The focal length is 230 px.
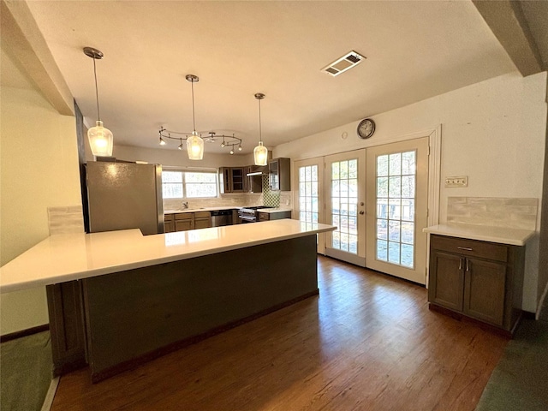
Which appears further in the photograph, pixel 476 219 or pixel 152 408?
pixel 476 219

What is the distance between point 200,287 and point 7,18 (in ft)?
6.38

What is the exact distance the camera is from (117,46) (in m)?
1.61

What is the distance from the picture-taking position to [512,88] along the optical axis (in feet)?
7.06

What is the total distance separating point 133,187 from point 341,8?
8.51 ft

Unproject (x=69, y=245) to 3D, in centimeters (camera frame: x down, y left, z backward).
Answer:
(32, 163, -181)

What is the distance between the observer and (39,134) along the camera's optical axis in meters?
2.17

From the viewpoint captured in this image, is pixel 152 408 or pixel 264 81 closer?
pixel 152 408

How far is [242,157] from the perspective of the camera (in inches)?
255

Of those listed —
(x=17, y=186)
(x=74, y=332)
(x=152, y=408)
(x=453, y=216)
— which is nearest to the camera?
(x=152, y=408)

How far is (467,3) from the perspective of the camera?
4.29 feet

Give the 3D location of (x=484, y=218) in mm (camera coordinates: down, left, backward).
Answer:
(139, -2202, -2385)

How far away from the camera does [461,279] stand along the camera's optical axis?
214 centimetres

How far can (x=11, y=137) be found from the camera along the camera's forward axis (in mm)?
2064

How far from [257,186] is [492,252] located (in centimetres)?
459

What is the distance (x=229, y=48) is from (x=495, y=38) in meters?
1.92

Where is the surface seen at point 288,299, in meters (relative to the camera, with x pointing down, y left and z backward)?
(1.05, -0.17, -2.56)

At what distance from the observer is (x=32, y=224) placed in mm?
2186

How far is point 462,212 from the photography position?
8.31ft

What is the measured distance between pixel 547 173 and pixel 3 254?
16.8 ft

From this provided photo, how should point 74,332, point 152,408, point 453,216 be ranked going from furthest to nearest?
point 453,216, point 74,332, point 152,408

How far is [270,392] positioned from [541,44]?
3176 mm

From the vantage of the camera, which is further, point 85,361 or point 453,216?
point 453,216
